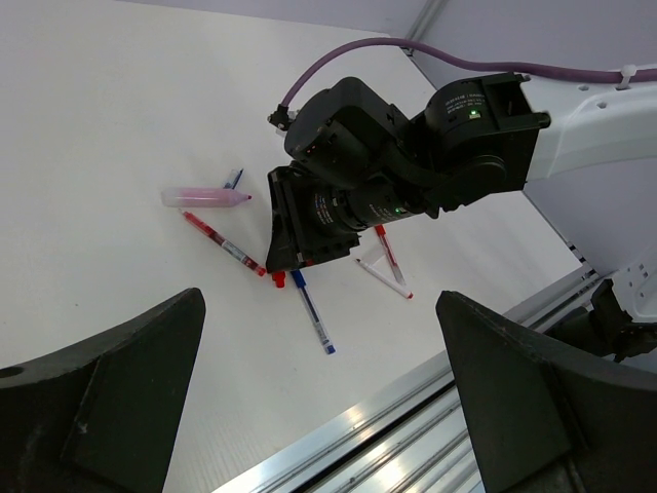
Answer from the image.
**Question:** Would nudging the pink marker at [175, 197] leftward in the camera's view give it more room from the blue pen at [300, 281]?
1. yes
2. no
**Answer:** 1. yes

**Question:** Is a rightward move in the image the correct choice for getting from the blue pen at [300, 281] to the pink marker at [175, 197]?
1. yes
2. no
**Answer:** 2. no

**Question:** If the image is read out row by row starting from the top, is the pink marker at [175, 197] reached after the blue pen at [300, 281]?
1. yes
2. no
**Answer:** 2. no

